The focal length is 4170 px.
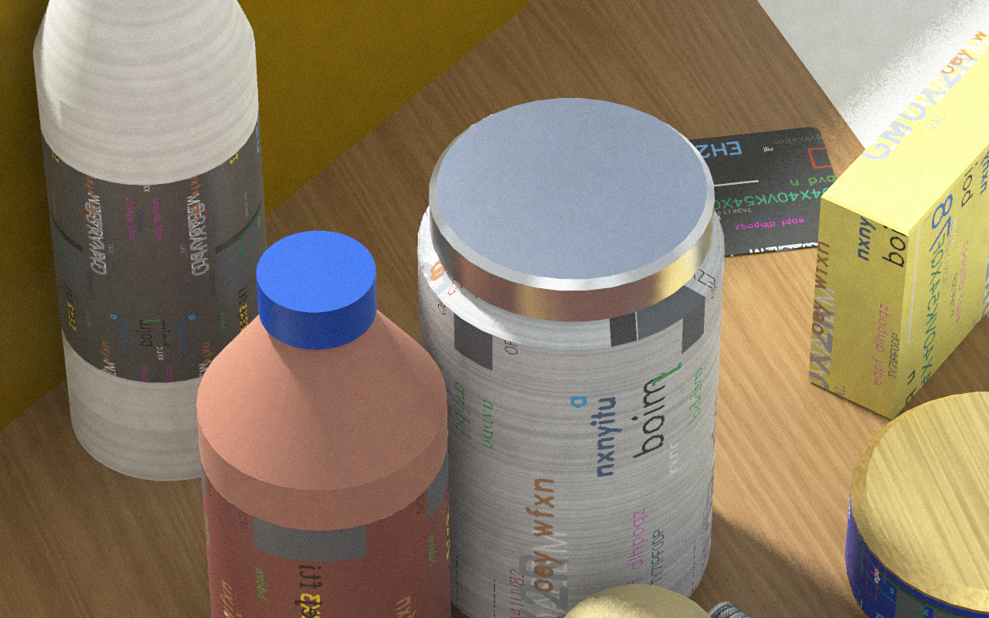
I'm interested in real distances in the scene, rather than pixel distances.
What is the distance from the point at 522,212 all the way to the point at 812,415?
0.176 m

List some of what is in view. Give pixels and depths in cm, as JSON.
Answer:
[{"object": "box", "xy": [907, 244], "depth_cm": 116.9}]

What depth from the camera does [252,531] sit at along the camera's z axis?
1.072 m

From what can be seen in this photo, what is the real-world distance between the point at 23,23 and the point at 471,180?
14.0 cm

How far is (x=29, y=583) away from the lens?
117.3 cm

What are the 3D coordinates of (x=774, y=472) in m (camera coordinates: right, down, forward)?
(0.081, 0.047, 1.203)

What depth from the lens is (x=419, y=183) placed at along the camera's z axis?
1.294 meters

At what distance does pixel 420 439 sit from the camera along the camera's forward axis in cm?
106.4

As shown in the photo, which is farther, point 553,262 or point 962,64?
point 962,64

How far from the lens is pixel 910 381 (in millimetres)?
1217

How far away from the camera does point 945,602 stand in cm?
112.5

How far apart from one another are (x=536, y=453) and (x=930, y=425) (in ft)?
0.434

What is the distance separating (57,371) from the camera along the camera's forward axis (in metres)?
1.227

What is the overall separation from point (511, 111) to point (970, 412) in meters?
0.167

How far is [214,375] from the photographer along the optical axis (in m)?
1.074

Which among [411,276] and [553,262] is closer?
[553,262]

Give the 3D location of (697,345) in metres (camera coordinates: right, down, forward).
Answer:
(0.053, 0.010, 1.091)
